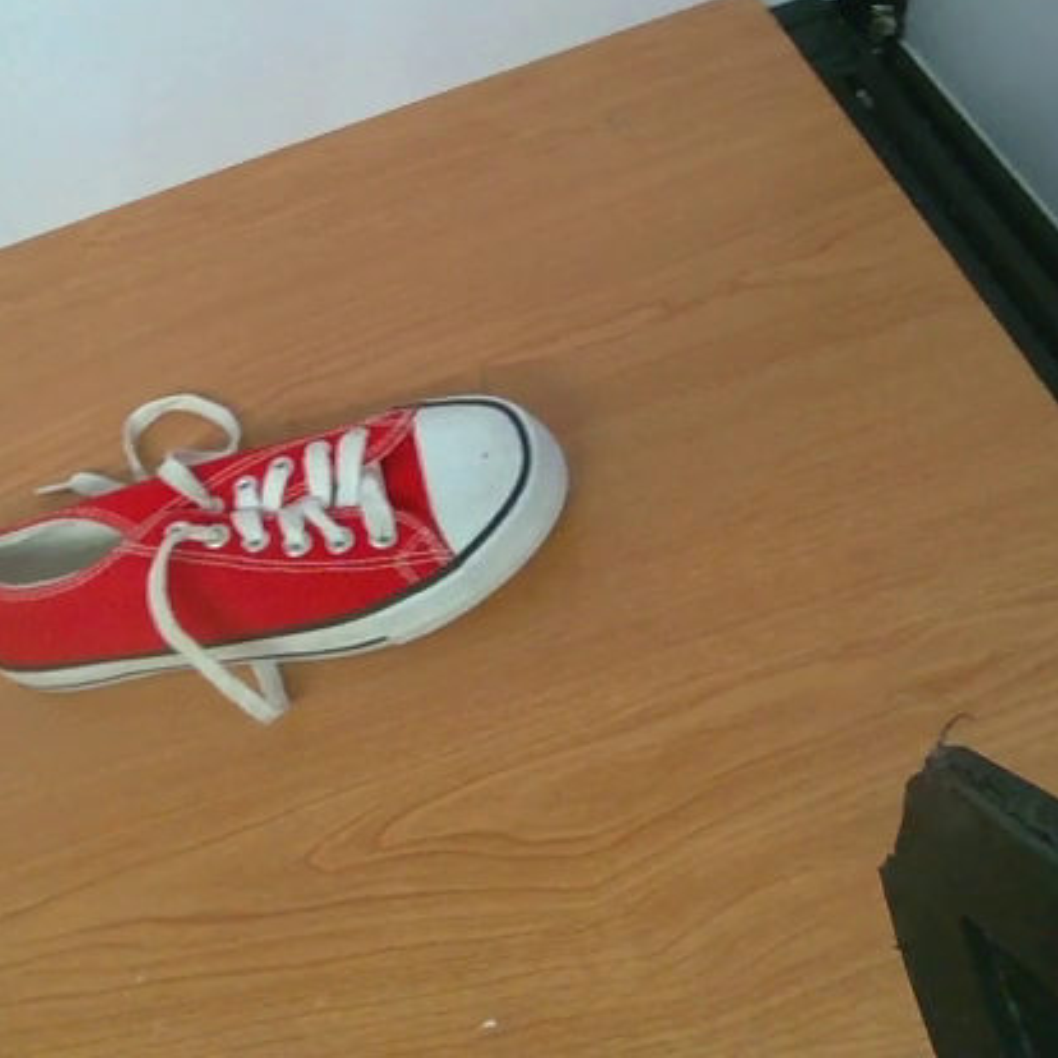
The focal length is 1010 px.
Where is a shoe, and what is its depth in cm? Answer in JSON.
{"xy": [346, 540], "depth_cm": 37.1}
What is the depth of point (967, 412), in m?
0.389
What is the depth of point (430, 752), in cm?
36.9
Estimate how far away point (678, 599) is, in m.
0.378
